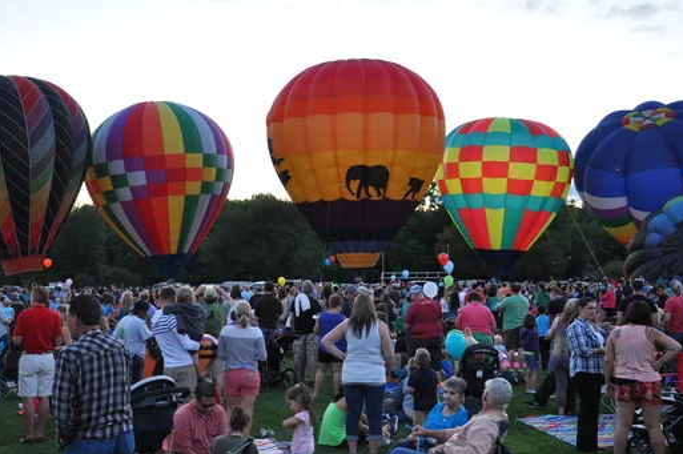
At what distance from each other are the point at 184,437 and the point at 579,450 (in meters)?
3.52

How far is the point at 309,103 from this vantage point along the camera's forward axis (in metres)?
21.3

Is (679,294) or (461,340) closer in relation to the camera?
(461,340)

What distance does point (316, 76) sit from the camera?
21657mm

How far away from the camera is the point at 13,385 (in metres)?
11.1

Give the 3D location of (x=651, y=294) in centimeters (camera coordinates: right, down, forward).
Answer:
(541, 119, 1523)

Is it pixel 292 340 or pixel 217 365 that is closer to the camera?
pixel 217 365

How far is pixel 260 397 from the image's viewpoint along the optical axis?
10.6m

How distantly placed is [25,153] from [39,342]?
1364 centimetres

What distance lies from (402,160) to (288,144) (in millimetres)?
2875

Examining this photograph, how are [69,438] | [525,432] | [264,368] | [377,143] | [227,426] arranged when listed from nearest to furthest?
1. [69,438]
2. [227,426]
3. [525,432]
4. [264,368]
5. [377,143]

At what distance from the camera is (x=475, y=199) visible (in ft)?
88.6

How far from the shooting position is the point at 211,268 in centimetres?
5914

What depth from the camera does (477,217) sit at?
27247 mm

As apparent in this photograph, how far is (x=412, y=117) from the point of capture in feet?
70.2

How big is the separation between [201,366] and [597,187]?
66.0 ft

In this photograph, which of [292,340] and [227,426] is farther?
[292,340]

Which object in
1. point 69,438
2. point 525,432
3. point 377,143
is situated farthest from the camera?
point 377,143

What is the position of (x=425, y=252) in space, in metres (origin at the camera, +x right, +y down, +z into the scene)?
(5.71, 1.72, 59.33)

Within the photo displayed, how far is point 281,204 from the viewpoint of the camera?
5927 cm

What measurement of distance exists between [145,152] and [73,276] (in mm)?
39310

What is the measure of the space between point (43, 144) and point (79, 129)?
1.39 m

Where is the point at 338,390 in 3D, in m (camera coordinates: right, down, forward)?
(-0.03, 1.63, 8.64)
